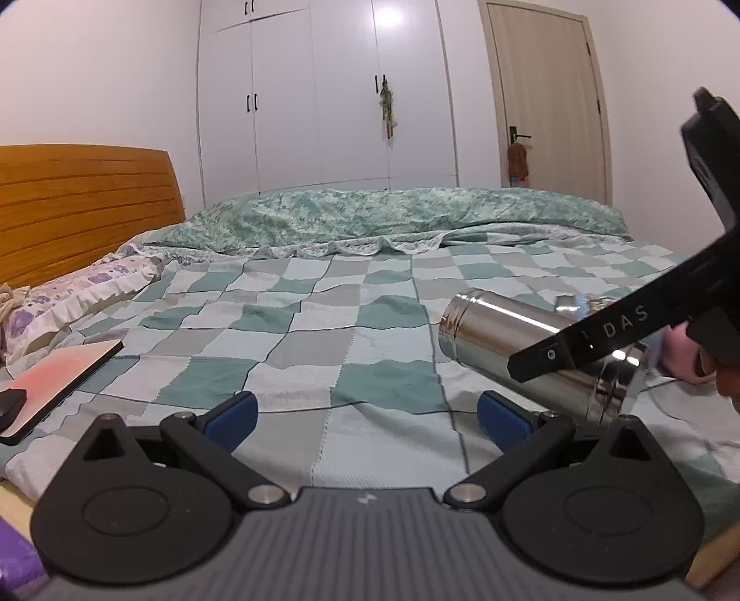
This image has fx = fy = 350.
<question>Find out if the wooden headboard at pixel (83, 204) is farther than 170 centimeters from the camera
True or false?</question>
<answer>False</answer>
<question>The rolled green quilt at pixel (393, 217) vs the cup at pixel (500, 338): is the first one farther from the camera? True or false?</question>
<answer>True</answer>
